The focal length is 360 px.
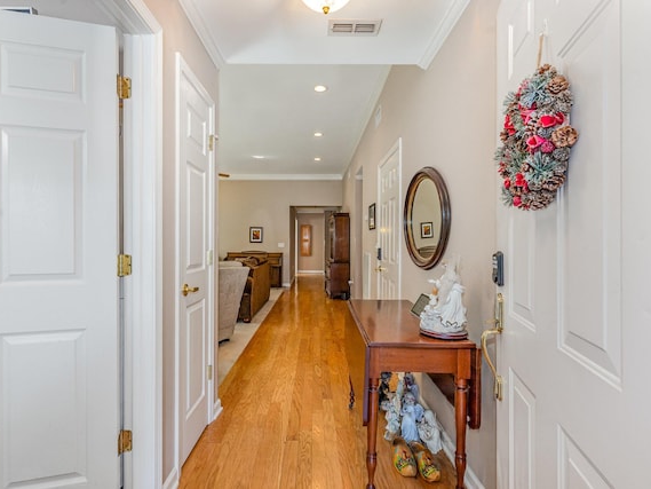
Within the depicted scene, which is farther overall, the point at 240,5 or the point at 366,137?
the point at 366,137

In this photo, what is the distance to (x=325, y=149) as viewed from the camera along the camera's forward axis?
655 centimetres

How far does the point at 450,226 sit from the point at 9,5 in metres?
2.43

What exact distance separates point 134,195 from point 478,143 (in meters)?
1.55

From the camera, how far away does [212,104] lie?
2393 millimetres

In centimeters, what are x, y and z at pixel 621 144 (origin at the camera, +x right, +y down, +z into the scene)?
(50, -17, 62)

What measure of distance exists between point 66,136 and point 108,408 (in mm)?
1126

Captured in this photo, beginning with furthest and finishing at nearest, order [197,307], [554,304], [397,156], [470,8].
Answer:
[397,156] > [197,307] > [470,8] > [554,304]

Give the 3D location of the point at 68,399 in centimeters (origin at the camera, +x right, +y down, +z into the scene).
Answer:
(-105, 63, 142)

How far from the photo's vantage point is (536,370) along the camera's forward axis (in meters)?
0.95

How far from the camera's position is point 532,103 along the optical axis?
2.71 feet

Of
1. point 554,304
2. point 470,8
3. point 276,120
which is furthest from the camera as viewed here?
point 276,120

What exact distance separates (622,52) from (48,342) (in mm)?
1932

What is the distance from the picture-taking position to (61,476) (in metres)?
1.43

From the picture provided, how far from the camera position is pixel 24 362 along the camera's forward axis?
137 cm

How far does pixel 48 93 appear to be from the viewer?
54.5 inches

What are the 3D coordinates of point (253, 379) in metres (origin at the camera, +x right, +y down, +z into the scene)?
(-0.62, 1.17, 3.06)

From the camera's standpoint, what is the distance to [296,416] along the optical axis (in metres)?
2.45

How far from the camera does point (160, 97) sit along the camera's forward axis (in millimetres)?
1577

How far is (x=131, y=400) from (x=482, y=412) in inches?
61.8

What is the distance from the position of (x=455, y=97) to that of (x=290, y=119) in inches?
134

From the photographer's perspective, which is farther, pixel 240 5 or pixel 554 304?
pixel 240 5
